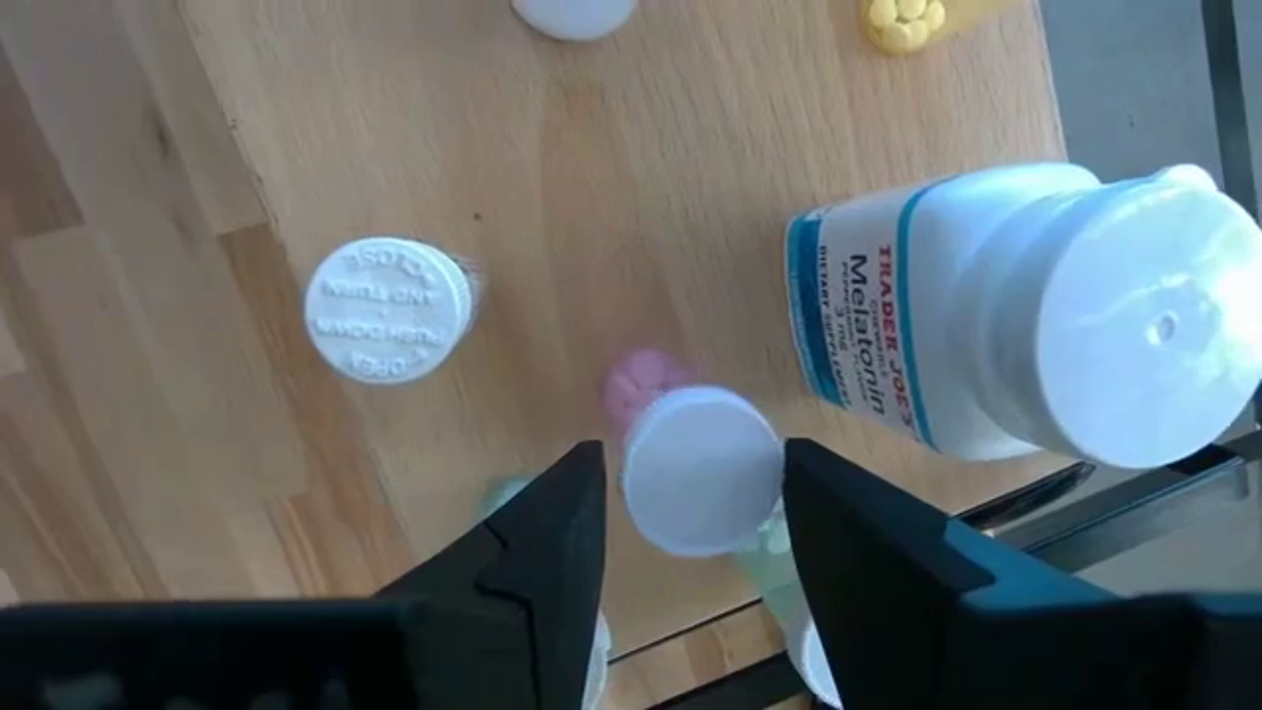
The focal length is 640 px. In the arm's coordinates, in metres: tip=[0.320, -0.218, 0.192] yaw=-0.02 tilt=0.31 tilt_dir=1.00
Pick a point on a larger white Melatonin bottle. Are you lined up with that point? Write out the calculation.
Larger white Melatonin bottle: pixel (1028, 298)
Spot straight below the gripper: (706, 465)
Offset right in the image ~ 0.034 m
Offset up in the image ~ 0.029 m
Image right, in the arm's axes = (cos(yaw), sin(yaw)) = (cos(-0.02), sin(-0.02)) = (1.000, -0.020)
Image up, in the arm's axes = (-sin(yaw), cos(yaw)) = (0.020, 1.000)
Move = offset right * image right + offset up * image up = 0.034 * (1.000, -0.020) + 0.029 * (0.020, 1.000) = (0.035, 0.028) m
Goal = tip + move = (0.320, -0.218) + (0.035, 0.028) = (0.355, -0.190) m
Length of the move = sqrt(0.035**2 + 0.028**2) = 0.045 m
Lined up (within 0.02 m)? 0.045 >= 0.02, so no
